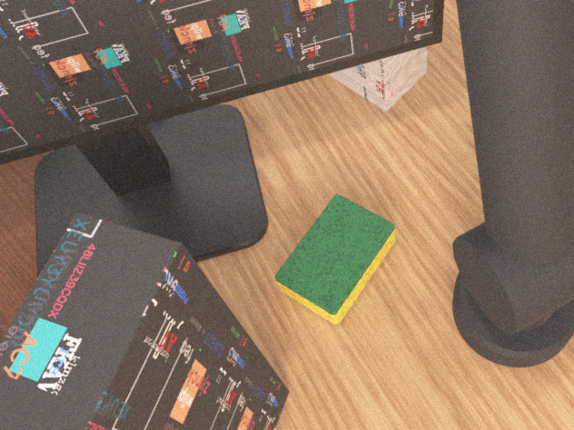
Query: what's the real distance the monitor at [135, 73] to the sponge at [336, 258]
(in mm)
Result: roughly 219 mm
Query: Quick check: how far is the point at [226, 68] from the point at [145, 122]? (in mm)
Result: roughly 87 mm
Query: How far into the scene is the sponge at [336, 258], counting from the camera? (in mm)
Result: roughly 543 mm
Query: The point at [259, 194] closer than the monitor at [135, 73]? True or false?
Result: false
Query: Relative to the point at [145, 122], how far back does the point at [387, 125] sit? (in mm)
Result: roughly 95 mm
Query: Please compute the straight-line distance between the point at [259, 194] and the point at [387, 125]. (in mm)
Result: roughly 147 mm
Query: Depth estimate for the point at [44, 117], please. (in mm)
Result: roughly 511 mm
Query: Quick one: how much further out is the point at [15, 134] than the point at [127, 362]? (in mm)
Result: roughly 255 mm
